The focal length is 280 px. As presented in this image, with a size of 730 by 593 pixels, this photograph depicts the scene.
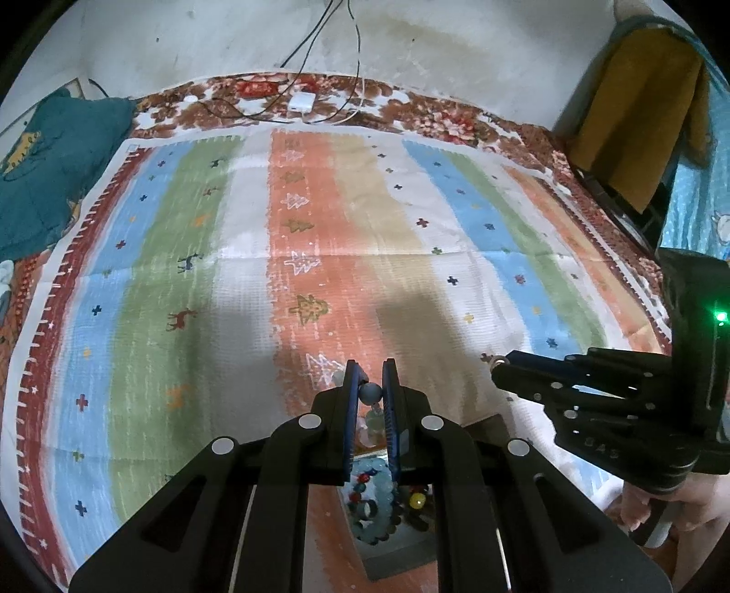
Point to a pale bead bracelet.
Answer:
(371, 393)

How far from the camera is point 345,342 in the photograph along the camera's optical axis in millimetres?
279

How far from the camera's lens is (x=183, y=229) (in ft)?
1.034

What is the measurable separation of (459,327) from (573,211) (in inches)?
30.90

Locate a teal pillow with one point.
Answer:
[49,154]

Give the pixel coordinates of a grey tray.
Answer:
[392,559]

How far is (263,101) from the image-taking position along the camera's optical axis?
1.998 feet

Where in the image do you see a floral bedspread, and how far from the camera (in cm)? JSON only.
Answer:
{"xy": [437, 119], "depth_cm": 75.6}

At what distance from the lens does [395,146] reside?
1.958 feet

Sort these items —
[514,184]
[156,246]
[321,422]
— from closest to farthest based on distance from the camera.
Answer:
[321,422] < [156,246] < [514,184]

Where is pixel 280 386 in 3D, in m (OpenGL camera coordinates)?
(-0.081, -0.076, -0.236)

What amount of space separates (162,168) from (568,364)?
0.656 m

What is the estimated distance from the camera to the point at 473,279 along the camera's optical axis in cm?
37.6

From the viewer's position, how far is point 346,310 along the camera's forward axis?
30.2 cm

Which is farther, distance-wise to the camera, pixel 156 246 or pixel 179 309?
pixel 156 246

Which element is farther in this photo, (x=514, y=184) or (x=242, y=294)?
(x=514, y=184)

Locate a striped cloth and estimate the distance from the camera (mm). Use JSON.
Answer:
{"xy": [319, 237], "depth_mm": 358}

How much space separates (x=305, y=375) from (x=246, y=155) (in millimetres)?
435

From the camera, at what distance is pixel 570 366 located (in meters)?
0.146

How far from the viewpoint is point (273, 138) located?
50.0cm

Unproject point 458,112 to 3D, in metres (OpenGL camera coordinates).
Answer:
(0.321, 0.682, -0.811)

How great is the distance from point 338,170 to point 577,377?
0.480m
